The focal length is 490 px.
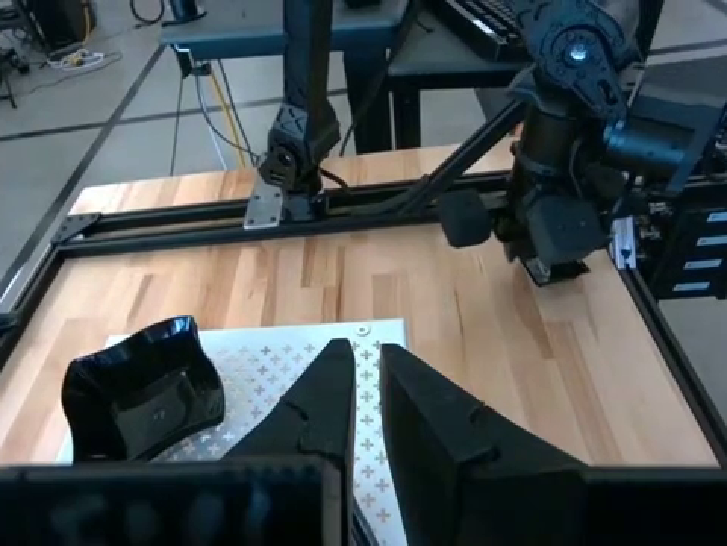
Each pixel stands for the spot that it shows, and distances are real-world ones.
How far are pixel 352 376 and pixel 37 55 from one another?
4.886 meters

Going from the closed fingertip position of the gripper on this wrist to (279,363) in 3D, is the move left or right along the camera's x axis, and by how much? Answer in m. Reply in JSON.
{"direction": "left", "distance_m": 0.060}

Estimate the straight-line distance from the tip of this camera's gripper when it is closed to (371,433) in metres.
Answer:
0.201

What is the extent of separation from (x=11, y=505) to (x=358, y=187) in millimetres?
679

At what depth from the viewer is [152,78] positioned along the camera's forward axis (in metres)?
3.314

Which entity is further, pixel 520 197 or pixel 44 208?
pixel 44 208

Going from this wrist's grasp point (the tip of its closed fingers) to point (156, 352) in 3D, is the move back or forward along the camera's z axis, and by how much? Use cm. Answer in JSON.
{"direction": "forward", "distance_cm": 20.4}

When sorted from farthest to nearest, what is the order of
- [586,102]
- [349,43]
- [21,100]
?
[21,100] → [349,43] → [586,102]

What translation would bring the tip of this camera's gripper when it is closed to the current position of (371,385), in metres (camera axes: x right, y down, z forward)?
(0.003, 0.053, 0.209)

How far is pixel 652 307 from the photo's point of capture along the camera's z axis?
0.527m

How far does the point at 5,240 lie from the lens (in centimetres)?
221.5

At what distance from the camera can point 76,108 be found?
3.131m

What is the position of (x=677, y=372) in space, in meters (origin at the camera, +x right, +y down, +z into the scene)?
(0.290, 0.092, 0.473)

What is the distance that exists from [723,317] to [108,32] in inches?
186.67

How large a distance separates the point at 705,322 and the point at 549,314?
51.15 inches

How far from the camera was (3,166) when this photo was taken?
2707mm

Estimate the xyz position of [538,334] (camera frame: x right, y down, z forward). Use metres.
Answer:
(0.179, 0.063, 0.518)

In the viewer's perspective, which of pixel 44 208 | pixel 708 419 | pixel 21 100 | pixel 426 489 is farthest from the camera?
pixel 21 100

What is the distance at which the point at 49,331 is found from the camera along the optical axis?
58.7cm

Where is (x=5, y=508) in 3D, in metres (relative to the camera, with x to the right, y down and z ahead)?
(-0.027, 0.018, 0.034)

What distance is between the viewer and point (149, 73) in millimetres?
3385

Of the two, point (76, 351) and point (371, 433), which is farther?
point (76, 351)

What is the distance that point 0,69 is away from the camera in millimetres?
3426

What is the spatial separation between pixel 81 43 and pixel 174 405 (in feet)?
15.474

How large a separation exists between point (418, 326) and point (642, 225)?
14.33 inches

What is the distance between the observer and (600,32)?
1.199ft

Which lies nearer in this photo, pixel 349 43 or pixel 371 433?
pixel 371 433
